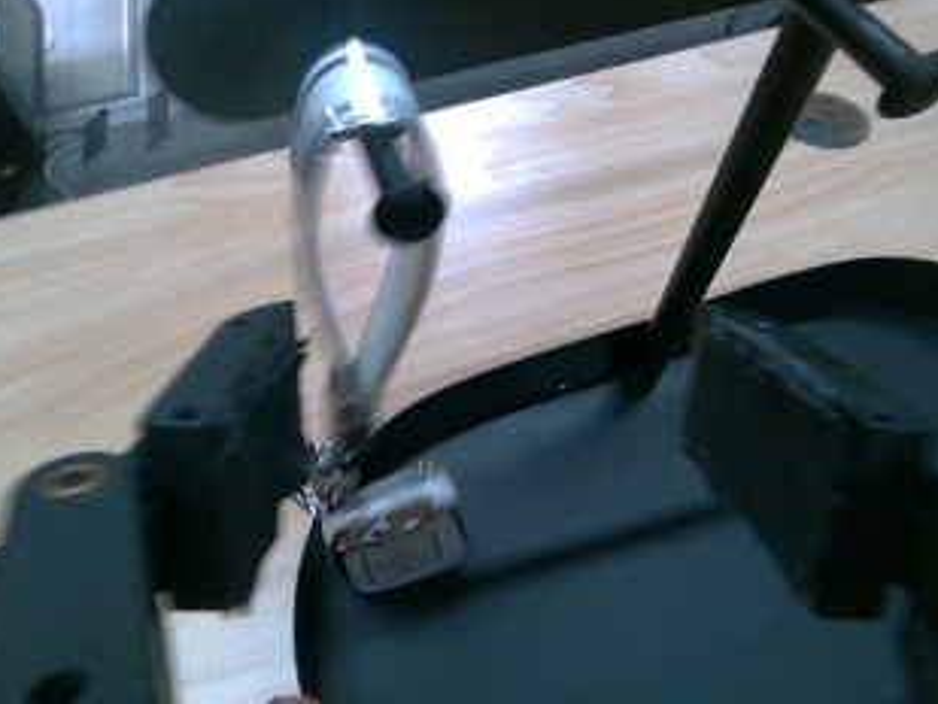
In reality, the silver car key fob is 1.5 inches wide.
